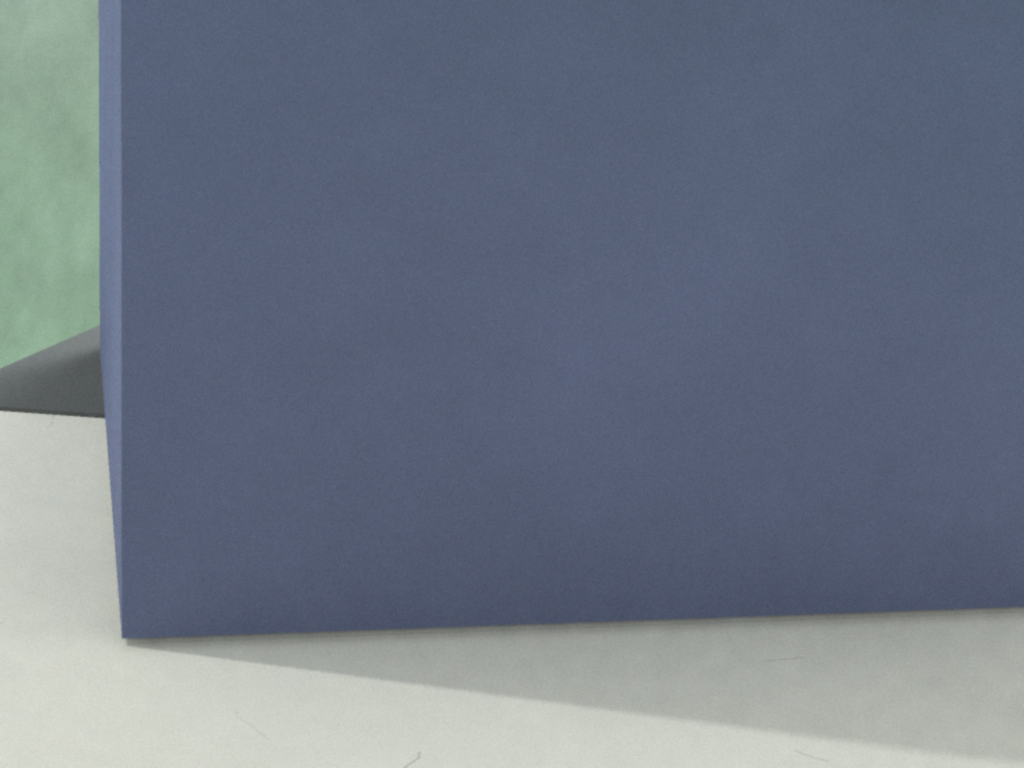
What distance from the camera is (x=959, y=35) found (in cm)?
46.2

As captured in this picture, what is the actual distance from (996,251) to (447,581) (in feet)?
0.53

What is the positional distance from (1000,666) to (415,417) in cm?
15.3

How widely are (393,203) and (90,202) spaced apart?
0.87m

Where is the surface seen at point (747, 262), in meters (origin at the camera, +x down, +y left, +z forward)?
(-0.030, -0.057, 0.461)

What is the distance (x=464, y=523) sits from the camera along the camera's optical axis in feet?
1.50

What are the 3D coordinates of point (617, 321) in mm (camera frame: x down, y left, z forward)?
(-15, -25, 457)

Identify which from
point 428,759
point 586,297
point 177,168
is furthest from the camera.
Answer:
point 586,297

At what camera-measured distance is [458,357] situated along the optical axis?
45.0 centimetres

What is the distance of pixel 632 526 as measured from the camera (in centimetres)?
46.8

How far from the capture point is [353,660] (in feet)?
1.45

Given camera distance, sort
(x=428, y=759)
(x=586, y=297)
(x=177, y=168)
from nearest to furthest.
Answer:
(x=428, y=759)
(x=177, y=168)
(x=586, y=297)

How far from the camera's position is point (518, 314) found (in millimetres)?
451

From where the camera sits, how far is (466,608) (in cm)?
46.3

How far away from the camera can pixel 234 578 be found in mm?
448

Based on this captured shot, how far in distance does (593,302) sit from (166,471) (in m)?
0.11

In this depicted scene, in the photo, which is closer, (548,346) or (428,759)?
(428,759)

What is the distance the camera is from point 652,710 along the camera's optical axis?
1.368 feet

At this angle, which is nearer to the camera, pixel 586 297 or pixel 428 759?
pixel 428 759

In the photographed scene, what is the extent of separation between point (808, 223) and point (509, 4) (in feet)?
0.30

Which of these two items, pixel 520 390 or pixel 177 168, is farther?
pixel 520 390

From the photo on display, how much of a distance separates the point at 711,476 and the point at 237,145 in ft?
0.47

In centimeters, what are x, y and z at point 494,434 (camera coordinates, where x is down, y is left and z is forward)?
(1.2, 0.4, 45.5)
